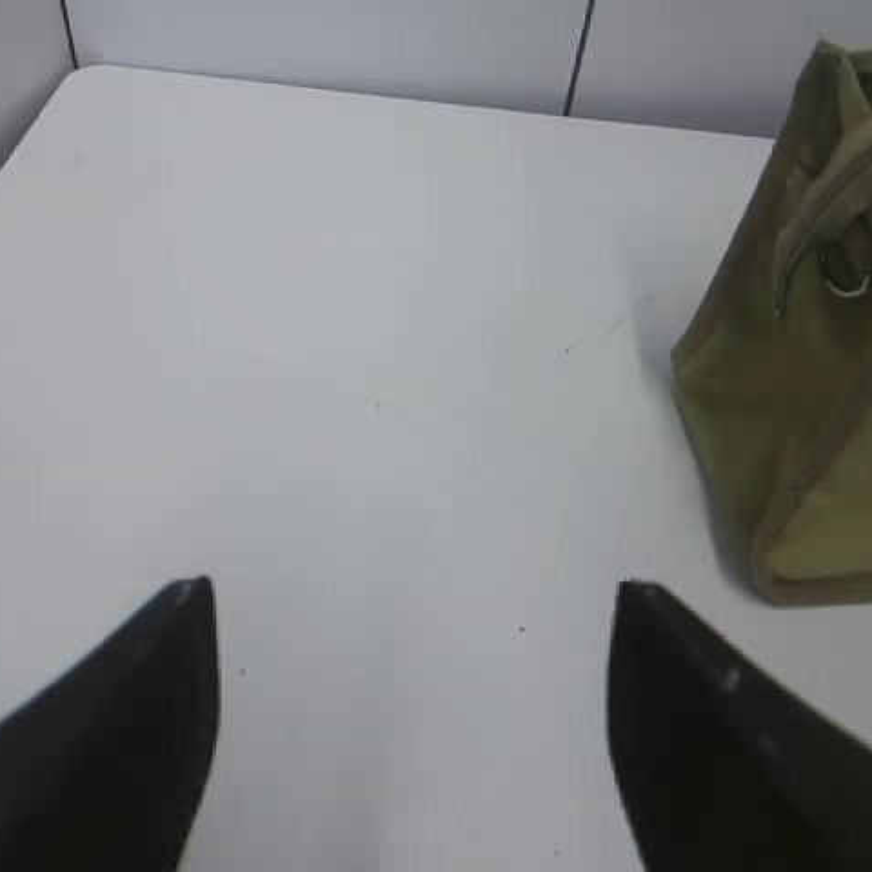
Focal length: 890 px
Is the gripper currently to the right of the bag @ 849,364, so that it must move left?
No.
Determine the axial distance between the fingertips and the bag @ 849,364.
Approximately 26 cm.
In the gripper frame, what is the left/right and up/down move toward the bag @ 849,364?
Right: 19 cm, down: 4 cm.
